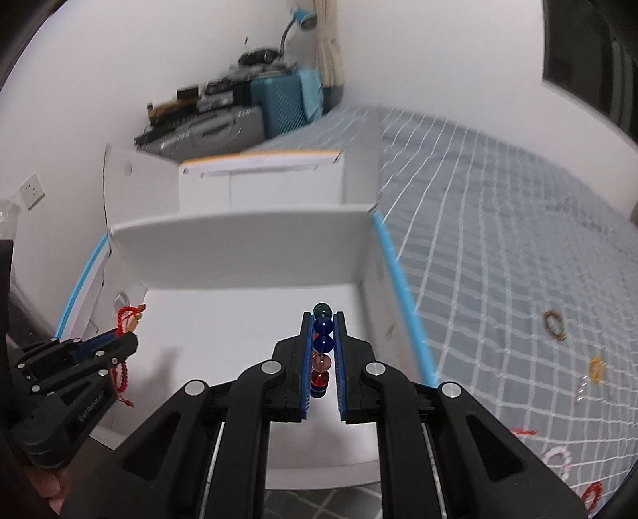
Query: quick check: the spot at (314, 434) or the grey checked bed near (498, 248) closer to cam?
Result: The closer one is the spot at (314, 434).
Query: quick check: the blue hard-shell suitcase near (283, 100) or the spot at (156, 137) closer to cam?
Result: The closer one is the spot at (156, 137).
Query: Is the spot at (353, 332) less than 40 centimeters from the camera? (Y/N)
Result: Y
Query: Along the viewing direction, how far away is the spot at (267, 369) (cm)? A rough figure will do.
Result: Close to 8 centimeters.
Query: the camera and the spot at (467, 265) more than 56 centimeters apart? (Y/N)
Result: N
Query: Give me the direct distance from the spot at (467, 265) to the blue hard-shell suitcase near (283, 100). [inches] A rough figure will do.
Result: Just about 35 inches.
